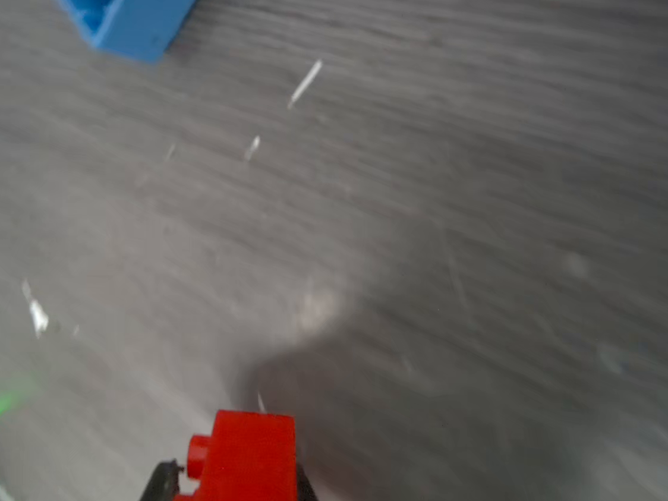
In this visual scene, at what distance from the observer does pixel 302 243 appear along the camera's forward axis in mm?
92

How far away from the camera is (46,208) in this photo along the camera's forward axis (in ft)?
0.382

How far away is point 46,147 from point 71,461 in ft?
0.379

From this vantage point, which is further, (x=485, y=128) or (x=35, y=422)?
(x=35, y=422)

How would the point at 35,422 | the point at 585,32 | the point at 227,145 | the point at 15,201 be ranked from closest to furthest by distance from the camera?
the point at 585,32 → the point at 227,145 → the point at 15,201 → the point at 35,422

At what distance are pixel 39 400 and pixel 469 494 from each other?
0.154 meters

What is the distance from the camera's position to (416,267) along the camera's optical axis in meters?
0.086

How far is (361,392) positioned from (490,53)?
0.067 m

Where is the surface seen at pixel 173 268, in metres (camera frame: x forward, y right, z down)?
(0.105, -0.045, 0.005)

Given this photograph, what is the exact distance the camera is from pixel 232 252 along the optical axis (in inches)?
3.87

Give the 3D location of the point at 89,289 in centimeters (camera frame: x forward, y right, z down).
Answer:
(11.7, -8.1, 1.2)

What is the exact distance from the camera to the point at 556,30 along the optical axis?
0.239 feet

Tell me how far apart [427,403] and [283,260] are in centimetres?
4.2

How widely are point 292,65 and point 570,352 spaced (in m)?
0.072

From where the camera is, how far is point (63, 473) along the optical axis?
0.144 m

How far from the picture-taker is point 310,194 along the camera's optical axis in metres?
0.089

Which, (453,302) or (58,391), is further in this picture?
(58,391)

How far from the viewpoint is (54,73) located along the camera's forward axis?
104 millimetres

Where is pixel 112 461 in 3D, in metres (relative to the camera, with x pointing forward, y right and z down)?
(0.131, -0.081, 0.072)

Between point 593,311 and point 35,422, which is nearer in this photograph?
point 593,311

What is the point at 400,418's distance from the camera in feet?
0.307

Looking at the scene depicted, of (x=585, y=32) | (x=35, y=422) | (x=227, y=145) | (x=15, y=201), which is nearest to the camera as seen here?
(x=585, y=32)

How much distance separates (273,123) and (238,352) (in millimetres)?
55
